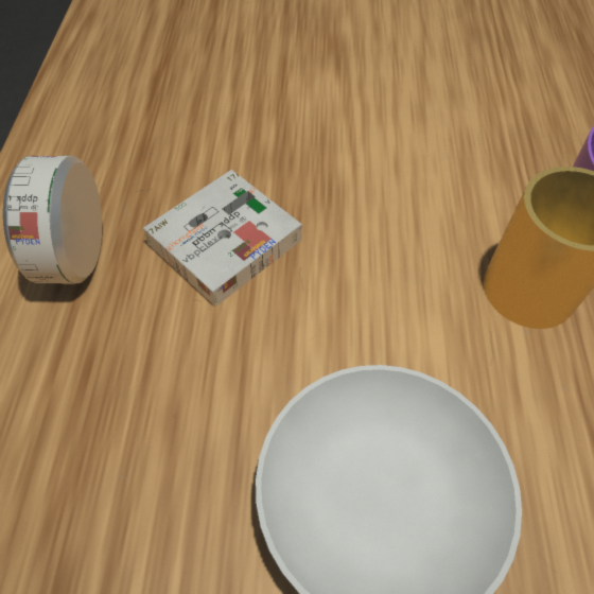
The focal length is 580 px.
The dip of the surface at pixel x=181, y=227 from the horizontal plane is 0°.
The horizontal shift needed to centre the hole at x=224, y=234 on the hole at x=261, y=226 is 2.8 centimetres.
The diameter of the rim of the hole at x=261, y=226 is 0.8 centimetres.
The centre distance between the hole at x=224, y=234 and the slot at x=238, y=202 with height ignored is 3.2 centimetres.
